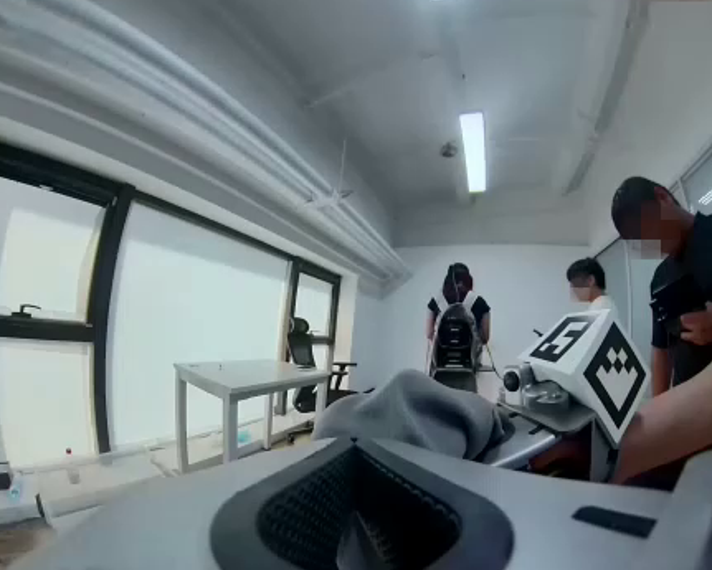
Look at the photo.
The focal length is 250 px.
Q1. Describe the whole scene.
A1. A white room with large windows on the left and exposed pipes along the ceiling holds a white table and a black office chair. Three people are toward the right, one of them wearing a backpack-like device. In the foreground, a crumpled grey cloth lies near a white block with black-and-white markers.

Q2. how far is the garment at (415, 408) from pixel (503, 261) in real life
A2. ~4.00 meters

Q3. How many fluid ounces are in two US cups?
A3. Two US cups equal 16 US fluid ounces.

Q4. I want to know how far the garment at (415, 408) is from the camera.
A4. ~0.13 meters

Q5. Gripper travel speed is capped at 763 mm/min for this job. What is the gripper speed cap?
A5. The gripper speed is capped at 763 mm/min.

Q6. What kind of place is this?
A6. An indoor office or lab room

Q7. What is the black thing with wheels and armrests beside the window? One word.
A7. Chair

Q8. Checking: how far is pixel (460, 253) from my camera right now?
A8. ~3.75 meters

